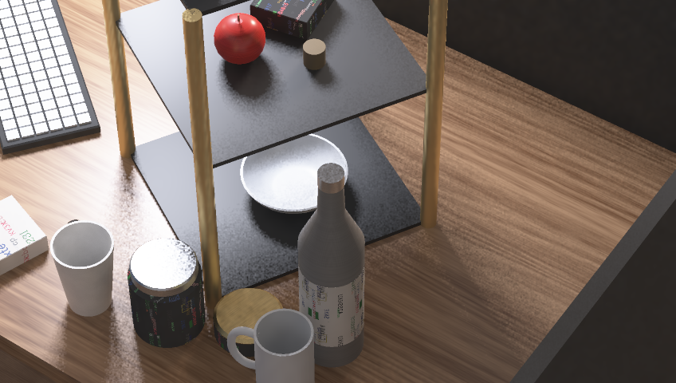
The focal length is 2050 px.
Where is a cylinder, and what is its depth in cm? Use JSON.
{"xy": [314, 54], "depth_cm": 240.1}
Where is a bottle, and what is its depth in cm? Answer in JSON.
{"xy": [332, 274], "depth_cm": 230.2}
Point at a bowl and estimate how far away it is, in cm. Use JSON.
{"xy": [289, 173], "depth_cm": 262.5}
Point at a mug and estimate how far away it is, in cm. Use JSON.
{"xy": [279, 347], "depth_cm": 240.8}
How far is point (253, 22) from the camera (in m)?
2.399
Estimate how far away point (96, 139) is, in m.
2.680
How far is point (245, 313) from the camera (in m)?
2.441
